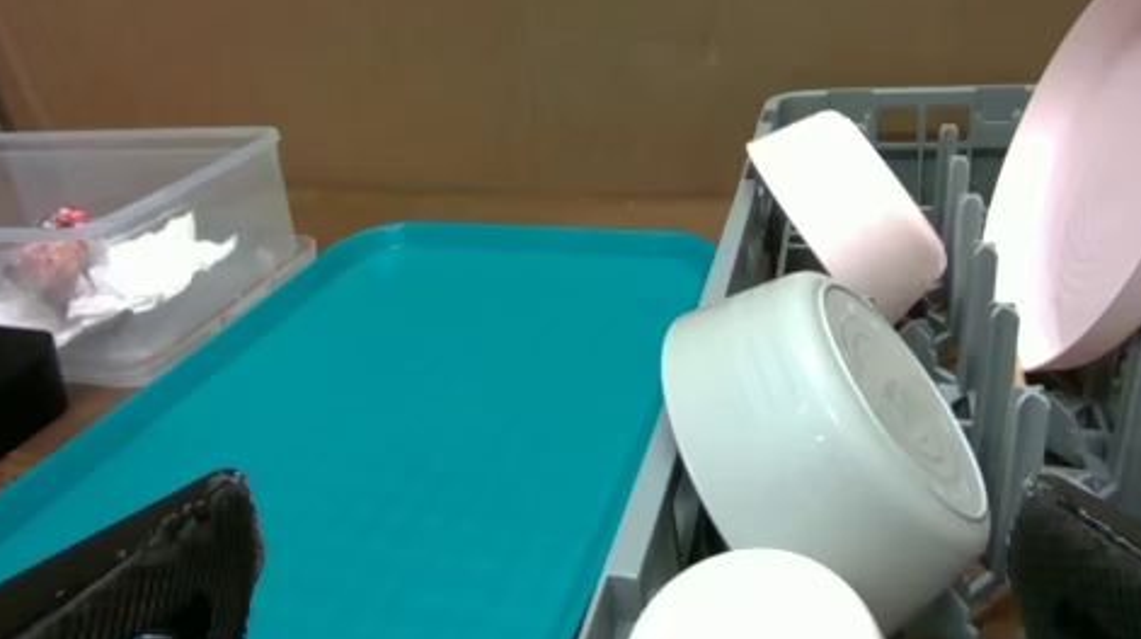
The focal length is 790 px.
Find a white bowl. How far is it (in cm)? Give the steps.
Position in the image: (827, 458)
Endpoints: (726, 297), (919, 605)
Span in the image = √((919 - 726)² + (605 - 297)²) = 363 px
Actual span ≈ 9.9 cm
Depth = focal length · actual span / span in the image = 790 · 9.9 / 363 = 21.5 cm
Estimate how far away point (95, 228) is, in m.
0.443
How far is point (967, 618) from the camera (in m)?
0.256
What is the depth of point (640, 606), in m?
0.189
